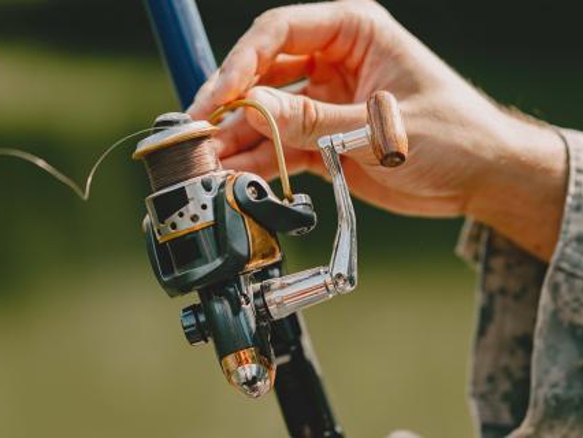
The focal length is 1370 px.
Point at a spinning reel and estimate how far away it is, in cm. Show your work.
Position in the image: (245, 242)
Edges: (223, 371), (377, 92)
Apparent span = sqrt((377 - 223)**2 + (371 - 92)**2) = 319 px
Real span ~ 13.2 cm
Distance from the camera = focal length * real span / apparent span = 1370 * 13.2 / 319 = 56.7 cm
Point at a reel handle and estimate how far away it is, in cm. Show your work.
Position in the image: (386, 129)
Edges: (379, 91), (394, 166)
Apparent span = sqrt((394 - 379)**2 + (166 - 91)**2) = 76 px
Real span ~ 3.1 cm
Distance from the camera = focal length * real span / apparent span = 1370 * 3.1 / 76 = 55.9 cm
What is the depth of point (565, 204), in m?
0.786
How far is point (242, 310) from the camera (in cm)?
56.6
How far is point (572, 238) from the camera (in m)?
0.771
